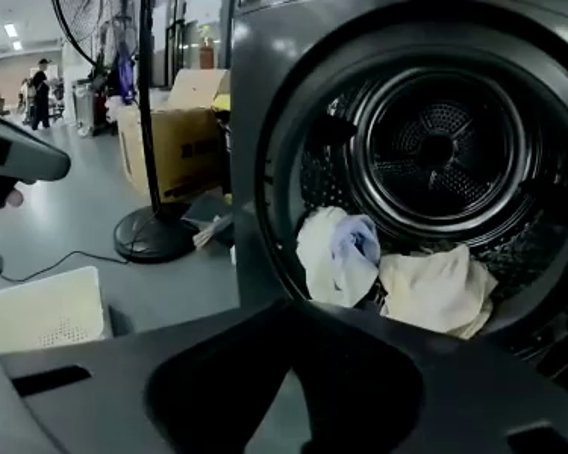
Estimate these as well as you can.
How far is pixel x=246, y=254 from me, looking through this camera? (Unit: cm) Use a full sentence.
Measured from the camera, pixel x=246, y=254 is 45.4 centimetres away.
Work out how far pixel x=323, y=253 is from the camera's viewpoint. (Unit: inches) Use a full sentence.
The distance from the camera to pixel x=323, y=253 is 12.8 inches.
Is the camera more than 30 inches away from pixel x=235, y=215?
No.
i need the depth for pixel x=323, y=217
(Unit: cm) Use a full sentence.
In camera coordinates, pixel x=323, y=217 has a depth of 35.9 centimetres.
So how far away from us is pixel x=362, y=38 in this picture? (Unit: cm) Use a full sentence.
Relative to the camera, pixel x=362, y=38 sits at a depth of 16.9 centimetres.
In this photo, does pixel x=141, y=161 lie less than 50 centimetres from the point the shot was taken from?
No.
